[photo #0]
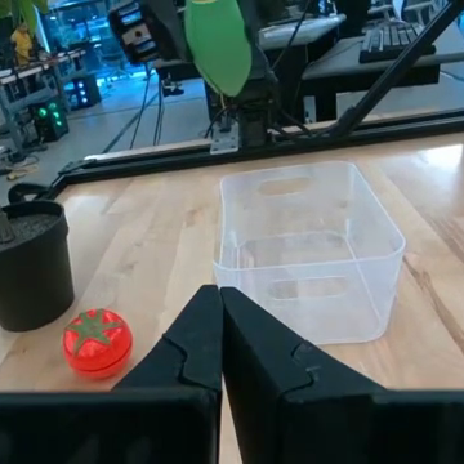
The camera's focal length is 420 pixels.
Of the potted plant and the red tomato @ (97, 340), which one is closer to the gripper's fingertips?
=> red tomato
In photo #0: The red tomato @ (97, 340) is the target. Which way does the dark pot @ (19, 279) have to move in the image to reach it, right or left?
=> right
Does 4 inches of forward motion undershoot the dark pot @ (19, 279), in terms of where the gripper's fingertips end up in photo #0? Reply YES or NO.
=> YES
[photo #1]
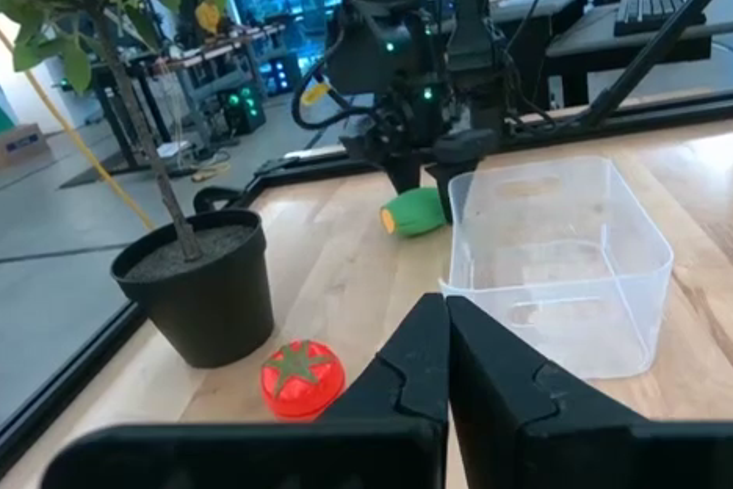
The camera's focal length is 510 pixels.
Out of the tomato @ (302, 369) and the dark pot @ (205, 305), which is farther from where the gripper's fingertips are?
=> dark pot
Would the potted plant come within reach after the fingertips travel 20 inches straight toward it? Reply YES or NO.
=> YES
